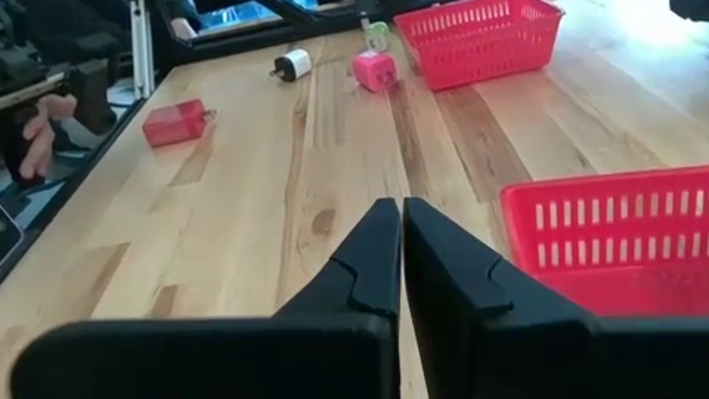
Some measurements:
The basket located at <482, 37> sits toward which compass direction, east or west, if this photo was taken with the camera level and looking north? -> east
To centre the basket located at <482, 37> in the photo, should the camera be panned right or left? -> right
